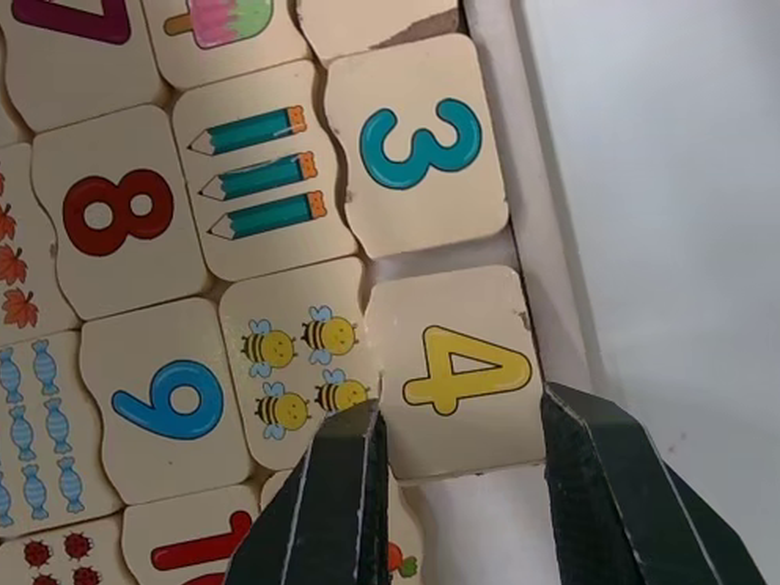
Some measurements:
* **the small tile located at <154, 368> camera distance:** 11.4 cm
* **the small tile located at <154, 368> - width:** 2.6 cm
